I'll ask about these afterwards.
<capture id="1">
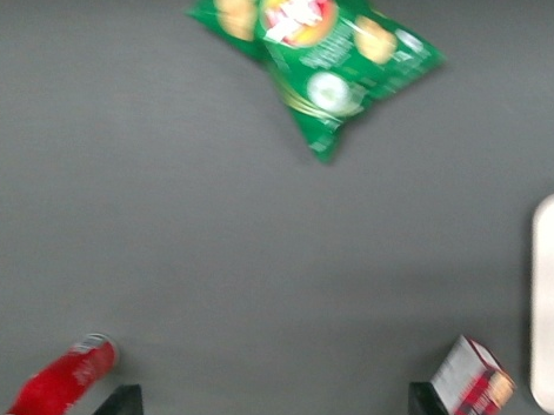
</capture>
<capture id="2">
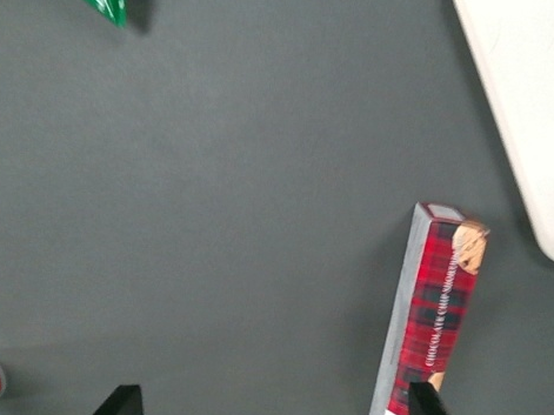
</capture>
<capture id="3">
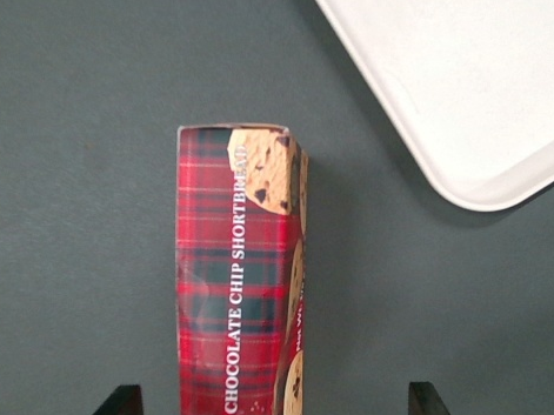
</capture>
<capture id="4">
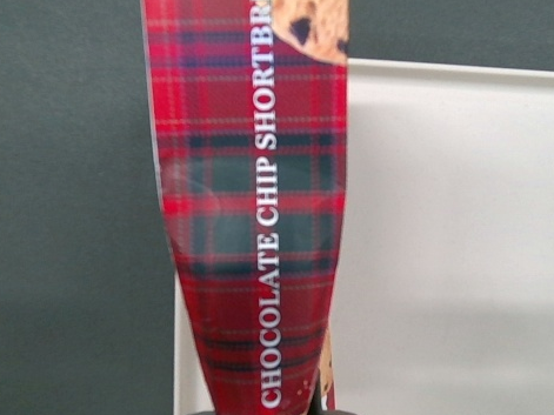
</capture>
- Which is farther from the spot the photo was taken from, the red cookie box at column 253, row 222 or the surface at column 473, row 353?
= surface at column 473, row 353
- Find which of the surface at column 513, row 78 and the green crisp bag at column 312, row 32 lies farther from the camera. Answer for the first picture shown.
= surface at column 513, row 78
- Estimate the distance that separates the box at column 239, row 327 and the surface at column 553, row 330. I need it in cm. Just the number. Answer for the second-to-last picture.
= 18.3
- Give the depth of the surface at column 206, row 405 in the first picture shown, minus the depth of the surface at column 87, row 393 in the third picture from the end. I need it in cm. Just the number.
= 11.5
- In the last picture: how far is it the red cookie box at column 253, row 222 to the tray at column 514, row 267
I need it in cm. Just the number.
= 21.3
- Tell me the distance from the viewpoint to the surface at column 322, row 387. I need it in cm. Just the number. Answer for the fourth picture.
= 14.0
